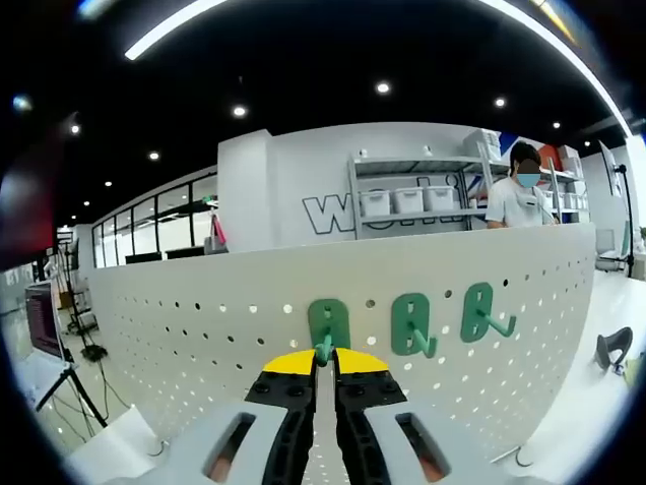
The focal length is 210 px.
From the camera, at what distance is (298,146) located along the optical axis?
8.548ft

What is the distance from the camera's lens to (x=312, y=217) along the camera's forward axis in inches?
101.04

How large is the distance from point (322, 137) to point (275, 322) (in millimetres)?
2821

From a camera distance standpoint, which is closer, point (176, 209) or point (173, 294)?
point (173, 294)

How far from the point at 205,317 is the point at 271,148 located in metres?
2.776

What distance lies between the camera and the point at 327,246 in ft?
0.413

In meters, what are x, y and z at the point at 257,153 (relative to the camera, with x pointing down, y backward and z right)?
(-1.092, -2.373, -0.797)

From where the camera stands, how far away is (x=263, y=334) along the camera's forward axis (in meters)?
0.135

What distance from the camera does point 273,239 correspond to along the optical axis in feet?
7.932

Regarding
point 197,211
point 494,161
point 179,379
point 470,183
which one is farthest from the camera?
point 197,211

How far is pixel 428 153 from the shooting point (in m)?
1.855

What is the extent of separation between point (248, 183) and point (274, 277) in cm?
251.3

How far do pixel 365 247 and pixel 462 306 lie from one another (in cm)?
7.9

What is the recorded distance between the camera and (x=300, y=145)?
102.49 inches

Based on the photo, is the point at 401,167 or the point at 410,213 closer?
the point at 410,213

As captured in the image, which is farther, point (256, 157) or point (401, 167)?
point (256, 157)

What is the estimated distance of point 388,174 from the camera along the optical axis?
235.4 centimetres

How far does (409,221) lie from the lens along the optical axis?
2.355 meters

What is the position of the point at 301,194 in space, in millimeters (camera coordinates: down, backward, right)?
(-586, -2583, -268)

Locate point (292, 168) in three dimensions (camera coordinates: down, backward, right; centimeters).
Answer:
(-94.6, -260.5, -39.4)

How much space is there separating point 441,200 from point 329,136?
1.608 m

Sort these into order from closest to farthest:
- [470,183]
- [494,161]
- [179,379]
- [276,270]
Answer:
1. [276,270]
2. [179,379]
3. [494,161]
4. [470,183]

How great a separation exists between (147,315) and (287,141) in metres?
2.863
